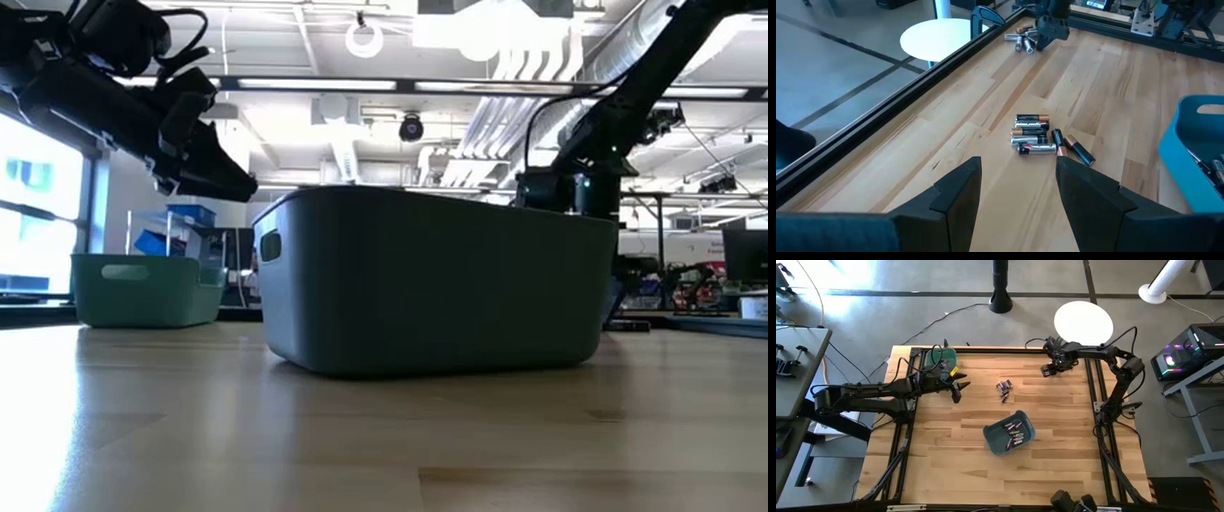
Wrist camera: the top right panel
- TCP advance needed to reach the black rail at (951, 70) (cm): 34
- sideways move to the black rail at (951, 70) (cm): 11 to the left
